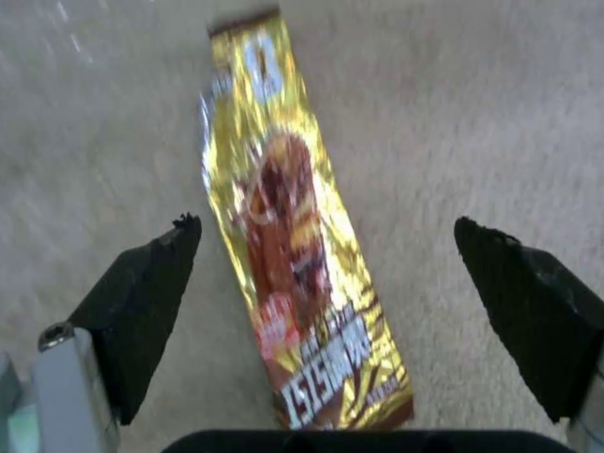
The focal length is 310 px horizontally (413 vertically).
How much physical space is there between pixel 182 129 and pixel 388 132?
133 mm

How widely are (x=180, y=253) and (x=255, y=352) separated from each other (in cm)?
7.3

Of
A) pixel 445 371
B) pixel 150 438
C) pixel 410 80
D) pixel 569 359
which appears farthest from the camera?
pixel 410 80

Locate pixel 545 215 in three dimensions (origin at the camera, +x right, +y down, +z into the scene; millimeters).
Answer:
(170, -5, 216)

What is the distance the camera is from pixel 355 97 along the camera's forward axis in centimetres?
21.6

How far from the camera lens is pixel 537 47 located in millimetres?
262

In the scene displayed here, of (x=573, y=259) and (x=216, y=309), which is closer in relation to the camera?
(x=216, y=309)

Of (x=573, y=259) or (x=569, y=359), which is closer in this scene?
(x=569, y=359)

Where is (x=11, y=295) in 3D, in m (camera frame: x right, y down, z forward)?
(-0.139, 0.025, 0.150)

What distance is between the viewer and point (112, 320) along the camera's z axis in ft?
0.231

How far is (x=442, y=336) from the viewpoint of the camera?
179mm

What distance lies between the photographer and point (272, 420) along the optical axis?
15.4 centimetres

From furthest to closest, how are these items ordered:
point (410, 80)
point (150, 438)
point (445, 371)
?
point (410, 80) > point (445, 371) > point (150, 438)

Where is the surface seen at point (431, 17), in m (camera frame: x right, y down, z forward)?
(0.105, -0.126, 0.251)

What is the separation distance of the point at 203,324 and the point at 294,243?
5.7 centimetres

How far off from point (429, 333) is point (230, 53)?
0.172 m

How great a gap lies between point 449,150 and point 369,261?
0.091m

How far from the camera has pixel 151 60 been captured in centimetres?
19.8

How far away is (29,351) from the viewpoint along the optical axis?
145 mm

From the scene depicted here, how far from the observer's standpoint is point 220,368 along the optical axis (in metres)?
0.156

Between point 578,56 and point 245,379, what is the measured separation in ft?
1.094

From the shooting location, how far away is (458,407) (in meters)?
0.170

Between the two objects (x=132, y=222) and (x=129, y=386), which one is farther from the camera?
(x=132, y=222)
